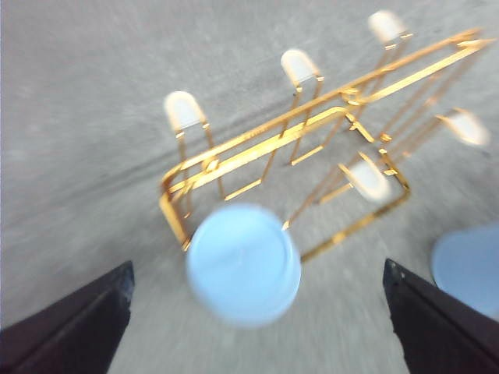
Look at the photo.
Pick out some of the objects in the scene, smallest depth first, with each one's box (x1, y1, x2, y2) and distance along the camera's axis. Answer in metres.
blue cup: [186, 203, 301, 328]; 0.189 m
blue cup: [431, 222, 499, 321]; 0.320 m

